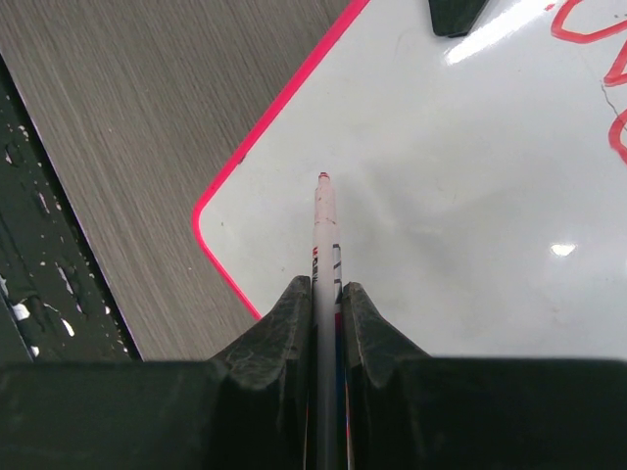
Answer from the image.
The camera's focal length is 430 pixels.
The vector from the marker at pixel x=326, y=225 to the point at x=119, y=180 has a length of 219 millimetres.
From the camera's viewpoint, the closer of the point at x=119, y=180 and the marker at pixel x=326, y=225 is the marker at pixel x=326, y=225.
Of the point at x=38, y=257 and the point at x=102, y=441, the shallower in depth is the point at x=102, y=441.
The photo places the point at x=422, y=108 at a depth of 169 millimetres.
Out of the point at x=343, y=348 and the point at x=363, y=345, the one further from the camera is the point at x=343, y=348.
In the real scene, the point at x=343, y=348 and the point at x=422, y=108 are separated by 107 millimetres, point to point.
The estimated distance from the point at x=363, y=345 to the point at x=102, y=441 is 63 millimetres.
